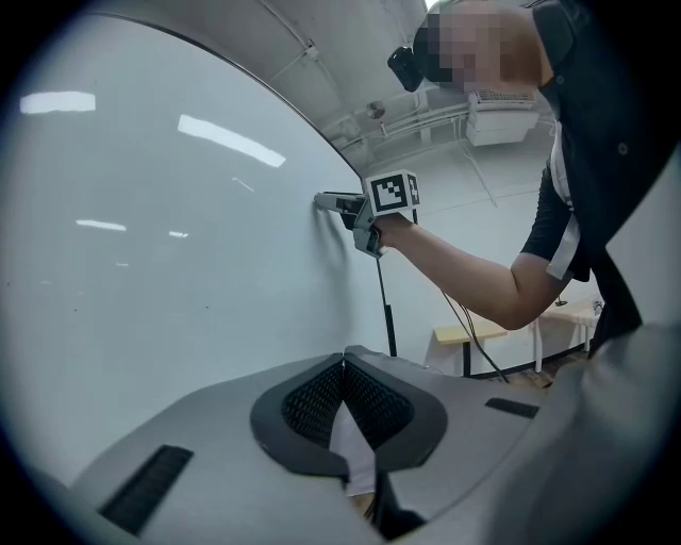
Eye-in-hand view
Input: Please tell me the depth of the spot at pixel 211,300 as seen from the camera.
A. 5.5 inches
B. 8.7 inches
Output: A
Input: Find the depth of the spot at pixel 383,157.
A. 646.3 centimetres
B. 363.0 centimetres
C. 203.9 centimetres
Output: C
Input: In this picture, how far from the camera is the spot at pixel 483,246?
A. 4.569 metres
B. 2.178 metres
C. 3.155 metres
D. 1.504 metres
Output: D
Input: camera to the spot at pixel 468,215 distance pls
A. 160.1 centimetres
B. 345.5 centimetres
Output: A
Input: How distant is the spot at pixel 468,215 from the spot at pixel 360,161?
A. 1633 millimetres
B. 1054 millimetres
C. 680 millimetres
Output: A
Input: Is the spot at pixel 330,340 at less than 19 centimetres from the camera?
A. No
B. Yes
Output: A
